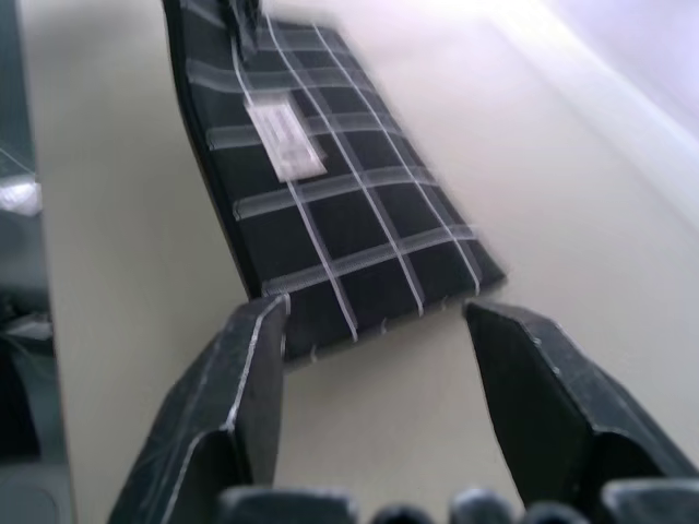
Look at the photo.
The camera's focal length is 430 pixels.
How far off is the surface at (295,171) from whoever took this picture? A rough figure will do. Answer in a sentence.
The surface at (295,171) sits about 198 mm away.
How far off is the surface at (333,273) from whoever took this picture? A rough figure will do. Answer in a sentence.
The surface at (333,273) sits about 178 mm away.
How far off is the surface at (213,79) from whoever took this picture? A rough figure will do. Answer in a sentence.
The surface at (213,79) sits about 202 mm away.
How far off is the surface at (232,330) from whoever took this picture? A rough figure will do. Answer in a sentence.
The surface at (232,330) sits about 74 mm away.
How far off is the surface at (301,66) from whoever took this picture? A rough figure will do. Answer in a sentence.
The surface at (301,66) sits about 249 mm away.
